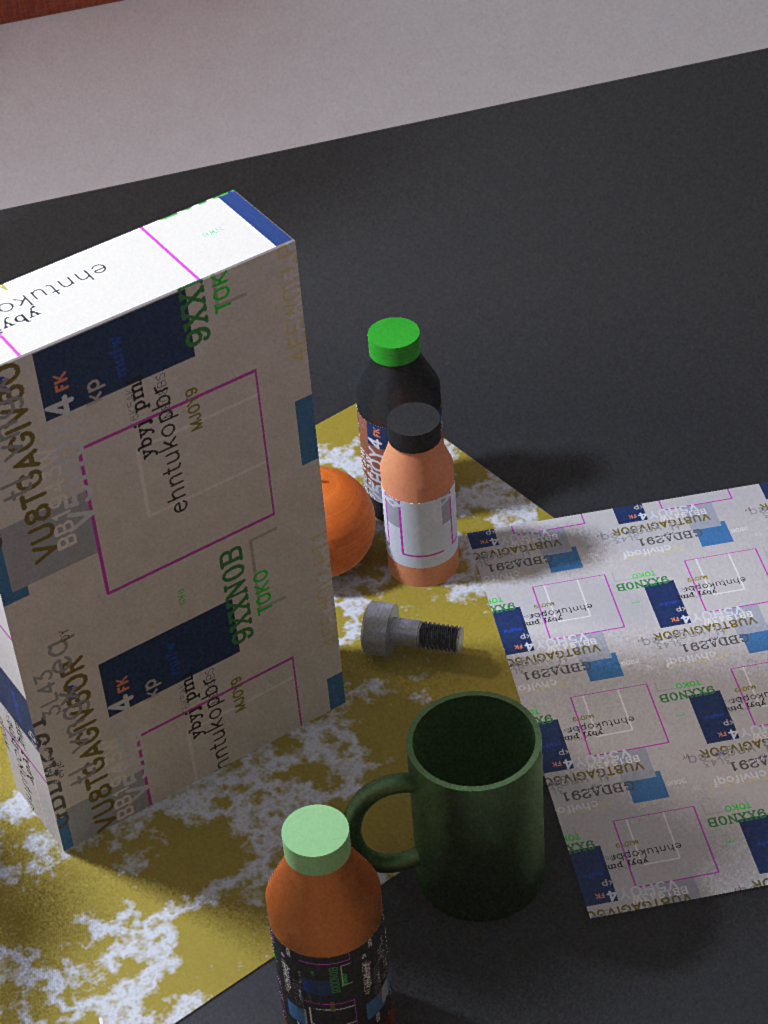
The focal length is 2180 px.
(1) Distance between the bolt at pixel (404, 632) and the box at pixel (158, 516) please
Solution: 21.7 centimetres.
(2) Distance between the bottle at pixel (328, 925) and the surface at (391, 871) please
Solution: 12.4 centimetres.
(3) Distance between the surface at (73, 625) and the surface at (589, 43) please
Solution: 222.3 centimetres.
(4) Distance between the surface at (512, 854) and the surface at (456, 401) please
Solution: 42.0 centimetres.
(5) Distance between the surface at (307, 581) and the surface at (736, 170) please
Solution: 61.2 centimetres.
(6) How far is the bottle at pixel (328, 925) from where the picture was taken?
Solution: 97.1 centimetres.
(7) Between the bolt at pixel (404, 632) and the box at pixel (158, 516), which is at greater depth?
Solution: The bolt.
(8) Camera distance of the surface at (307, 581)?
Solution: 114.0 centimetres.
